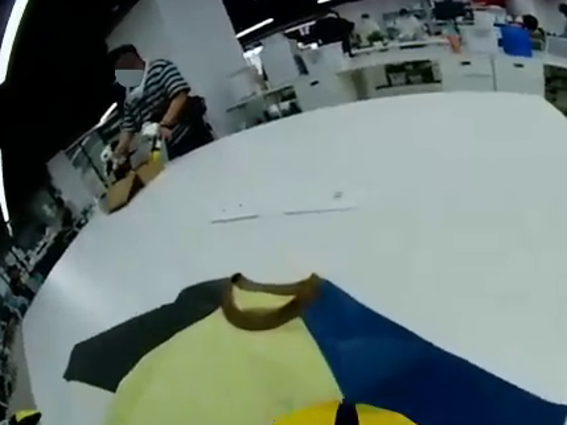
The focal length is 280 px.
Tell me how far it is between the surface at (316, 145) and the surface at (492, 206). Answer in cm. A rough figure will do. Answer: 43 centimeters
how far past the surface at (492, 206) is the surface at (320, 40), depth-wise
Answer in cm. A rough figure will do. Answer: 365 centimeters
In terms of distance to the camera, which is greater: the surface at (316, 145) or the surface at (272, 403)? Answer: The surface at (316, 145)
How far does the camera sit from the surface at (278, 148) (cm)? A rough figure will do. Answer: 73 centimeters
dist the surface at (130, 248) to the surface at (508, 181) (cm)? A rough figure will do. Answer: 82 centimeters
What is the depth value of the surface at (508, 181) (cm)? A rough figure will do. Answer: 30 centimeters
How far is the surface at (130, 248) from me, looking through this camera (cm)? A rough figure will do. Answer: 67 centimeters
